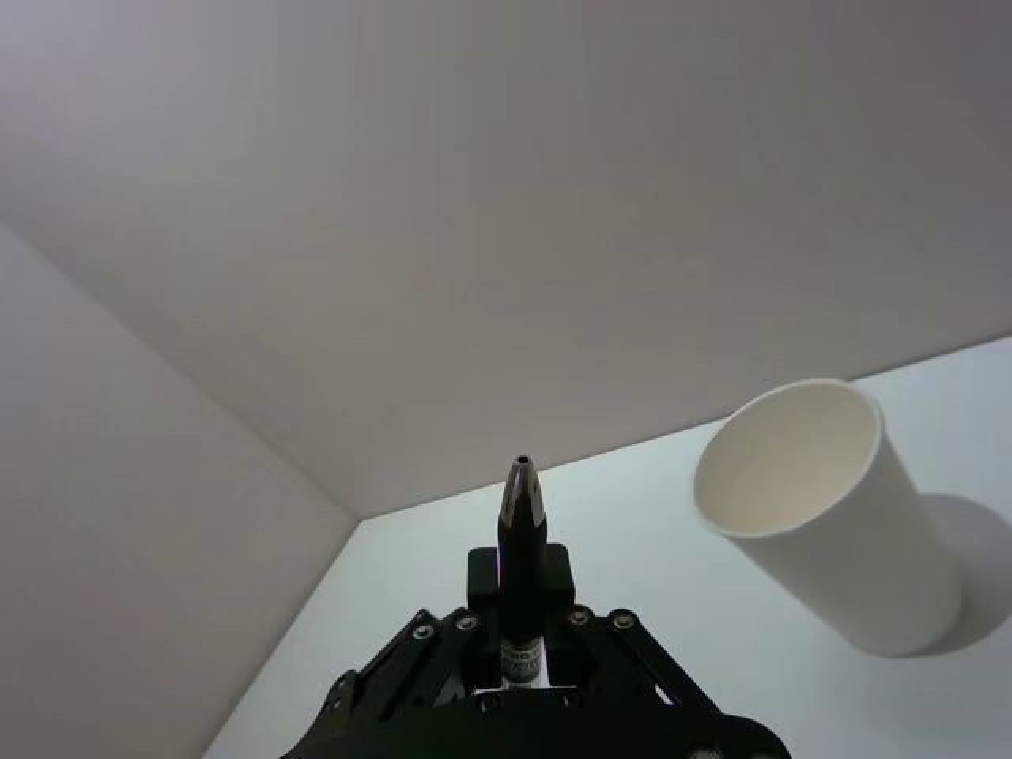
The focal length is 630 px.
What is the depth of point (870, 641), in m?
0.29
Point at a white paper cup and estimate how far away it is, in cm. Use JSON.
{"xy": [802, 483], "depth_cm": 31.0}
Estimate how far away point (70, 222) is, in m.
0.66
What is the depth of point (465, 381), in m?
0.60
